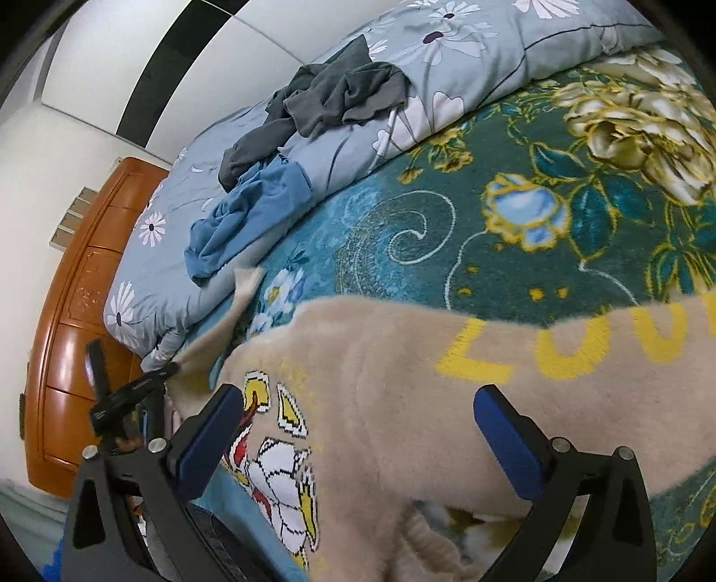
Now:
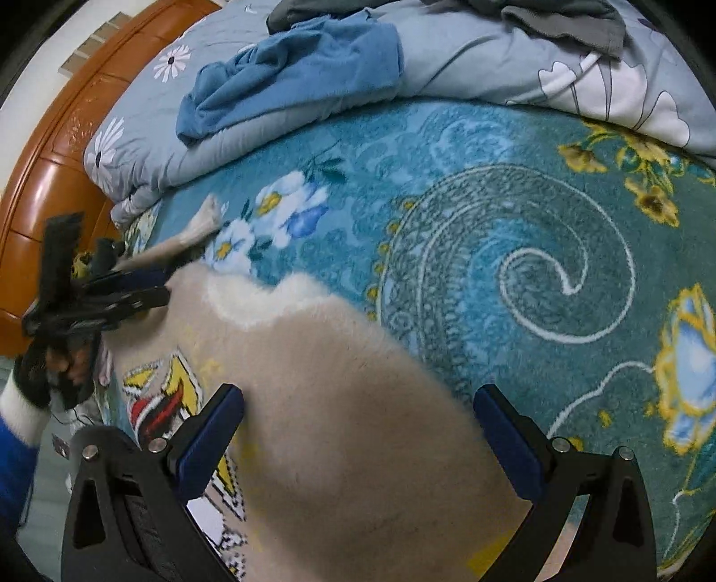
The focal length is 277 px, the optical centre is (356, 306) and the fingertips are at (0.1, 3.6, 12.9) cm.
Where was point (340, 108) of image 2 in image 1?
[292, 223]
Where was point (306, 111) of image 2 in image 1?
[274, 233]
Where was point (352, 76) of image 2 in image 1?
[289, 201]
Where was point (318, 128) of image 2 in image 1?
[285, 241]
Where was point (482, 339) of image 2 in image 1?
[392, 283]
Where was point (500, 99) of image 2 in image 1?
[364, 173]
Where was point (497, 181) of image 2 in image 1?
[374, 216]
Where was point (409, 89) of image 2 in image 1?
[320, 195]
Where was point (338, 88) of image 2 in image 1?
[284, 211]
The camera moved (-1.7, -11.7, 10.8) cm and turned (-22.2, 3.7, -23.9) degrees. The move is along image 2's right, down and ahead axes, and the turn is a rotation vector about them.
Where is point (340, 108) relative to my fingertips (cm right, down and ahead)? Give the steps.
Same point in image 1: (292, 223)
Lens distortion: too large to triangulate
Depth by eye: about 20.5 cm
Right of the camera: about -1.5 cm
Down from the camera: about -18.1 cm
Offset = (right, down, depth) - fingertips = (-1.5, -18.1, 20.5) - (0.1, 3.6, 12.9) = (-1.6, -21.7, 7.6) cm
Would closing now pinch that exact spot? no
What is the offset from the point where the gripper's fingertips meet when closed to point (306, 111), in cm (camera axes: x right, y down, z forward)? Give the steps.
Same point in image 1: (274, 233)
Lens distortion: too large to triangulate
Depth by eye: about 21.5 cm
Right of the camera: about -4.9 cm
Down from the camera: about -18.8 cm
Offset = (right, down, depth) - fingertips = (-4.9, -18.8, 21.5) - (0.1, 3.6, 12.9) = (-5.0, -22.4, 8.6) cm
Would closing now pinch that exact spot? no
